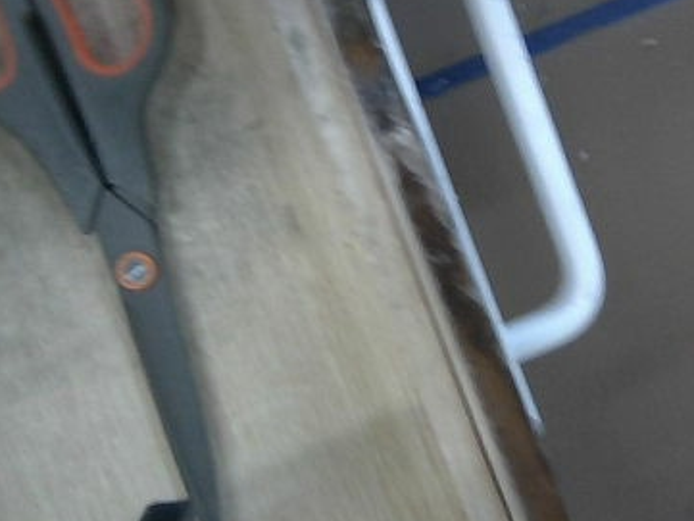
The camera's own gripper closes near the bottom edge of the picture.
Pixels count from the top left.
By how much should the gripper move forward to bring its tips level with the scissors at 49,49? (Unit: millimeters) 94 mm
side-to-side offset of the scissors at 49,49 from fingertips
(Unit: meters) Left by 0.109 m
